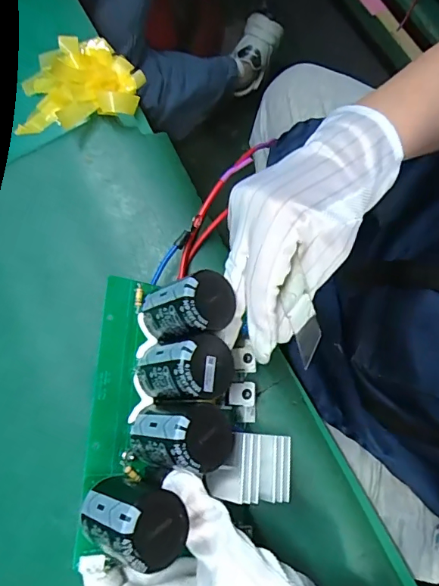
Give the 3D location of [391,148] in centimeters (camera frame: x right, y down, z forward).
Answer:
(10.5, -8.8, 27.5)

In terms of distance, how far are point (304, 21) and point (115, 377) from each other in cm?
122.9

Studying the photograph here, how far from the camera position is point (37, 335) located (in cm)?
33.4

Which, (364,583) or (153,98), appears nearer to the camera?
(364,583)

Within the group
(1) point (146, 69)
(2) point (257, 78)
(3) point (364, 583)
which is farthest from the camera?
(2) point (257, 78)

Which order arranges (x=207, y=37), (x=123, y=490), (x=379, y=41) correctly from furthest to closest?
1. (x=207, y=37)
2. (x=379, y=41)
3. (x=123, y=490)

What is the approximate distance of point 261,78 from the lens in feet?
3.138

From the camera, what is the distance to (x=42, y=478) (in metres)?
0.311

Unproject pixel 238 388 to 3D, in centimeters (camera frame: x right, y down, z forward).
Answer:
(1.3, 6.2, 29.3)

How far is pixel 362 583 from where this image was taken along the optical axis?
11.40 inches

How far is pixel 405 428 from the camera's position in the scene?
389 mm

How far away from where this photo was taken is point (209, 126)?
3.756 feet

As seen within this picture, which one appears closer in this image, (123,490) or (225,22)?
(123,490)

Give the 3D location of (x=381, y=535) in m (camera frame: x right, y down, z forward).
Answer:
(0.109, 0.164, 0.303)

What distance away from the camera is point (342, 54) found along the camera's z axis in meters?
1.233

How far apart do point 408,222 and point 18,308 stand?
1.310 ft

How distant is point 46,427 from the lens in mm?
316

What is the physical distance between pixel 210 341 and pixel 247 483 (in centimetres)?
8.0

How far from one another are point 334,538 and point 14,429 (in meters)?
0.233

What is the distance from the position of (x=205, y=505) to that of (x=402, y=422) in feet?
0.735

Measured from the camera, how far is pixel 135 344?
0.276 meters

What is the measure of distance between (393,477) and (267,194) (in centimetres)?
29.0

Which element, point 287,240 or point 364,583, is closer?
point 287,240
